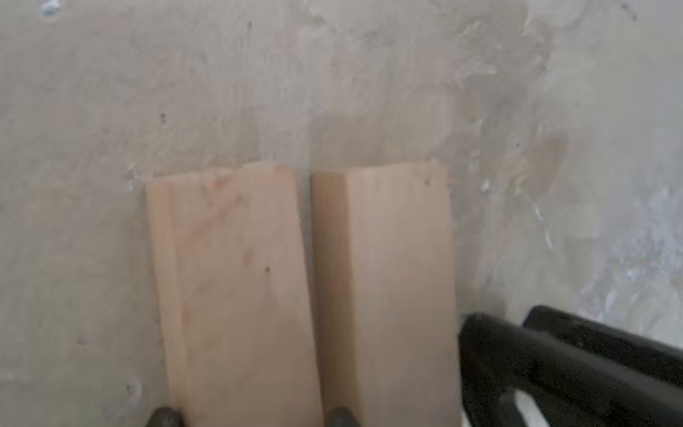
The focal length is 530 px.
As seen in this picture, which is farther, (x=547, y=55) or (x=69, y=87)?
(x=547, y=55)

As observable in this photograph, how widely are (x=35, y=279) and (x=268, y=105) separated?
0.054m

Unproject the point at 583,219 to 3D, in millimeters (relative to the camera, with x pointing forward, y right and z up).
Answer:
(163, 65, 0)

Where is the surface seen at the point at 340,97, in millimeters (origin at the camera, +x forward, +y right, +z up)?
(118, -1, 24)

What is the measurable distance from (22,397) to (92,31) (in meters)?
0.061

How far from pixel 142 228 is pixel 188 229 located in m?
0.015

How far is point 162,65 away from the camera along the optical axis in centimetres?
9.5

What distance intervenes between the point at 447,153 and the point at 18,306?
99 millimetres

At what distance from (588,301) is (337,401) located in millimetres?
88

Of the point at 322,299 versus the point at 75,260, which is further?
the point at 322,299

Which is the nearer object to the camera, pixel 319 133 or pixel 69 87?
pixel 69 87

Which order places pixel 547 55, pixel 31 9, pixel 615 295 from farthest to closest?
1. pixel 615 295
2. pixel 547 55
3. pixel 31 9

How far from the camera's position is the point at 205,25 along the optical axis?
9.9cm

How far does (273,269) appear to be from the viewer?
0.095 m

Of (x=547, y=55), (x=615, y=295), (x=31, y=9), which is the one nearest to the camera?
(x=31, y=9)

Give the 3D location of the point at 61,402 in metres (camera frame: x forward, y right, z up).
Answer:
(0.091, -0.049, -0.031)

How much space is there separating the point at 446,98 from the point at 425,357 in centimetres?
5.7

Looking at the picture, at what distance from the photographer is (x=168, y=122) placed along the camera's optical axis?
9.7 cm

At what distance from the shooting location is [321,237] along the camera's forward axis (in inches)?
4.38

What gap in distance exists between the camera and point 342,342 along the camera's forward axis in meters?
0.109

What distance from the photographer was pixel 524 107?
149 millimetres

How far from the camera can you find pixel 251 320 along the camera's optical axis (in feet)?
0.306

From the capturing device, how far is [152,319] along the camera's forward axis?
0.324 ft
